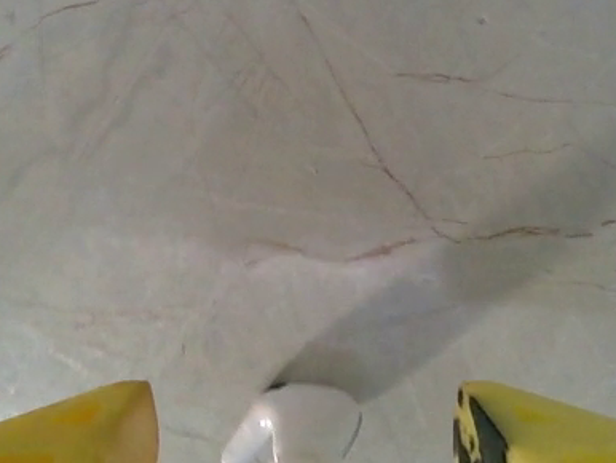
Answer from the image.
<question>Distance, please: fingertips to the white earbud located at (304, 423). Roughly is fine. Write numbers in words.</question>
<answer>Three centimetres.</answer>
